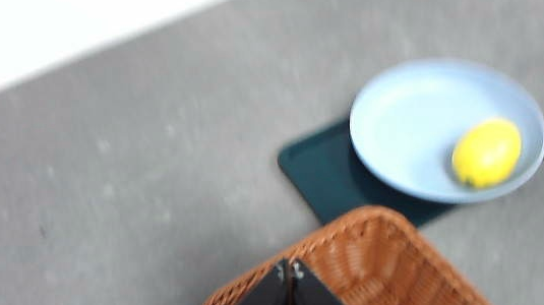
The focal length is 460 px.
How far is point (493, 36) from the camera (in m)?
0.639
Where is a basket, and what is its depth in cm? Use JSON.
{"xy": [369, 256], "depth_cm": 41.9}
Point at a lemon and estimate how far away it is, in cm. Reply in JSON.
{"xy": [487, 153], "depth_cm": 44.7}
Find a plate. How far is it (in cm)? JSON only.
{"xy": [410, 115], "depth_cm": 55.4}
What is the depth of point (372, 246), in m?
0.414
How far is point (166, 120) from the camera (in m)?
0.590
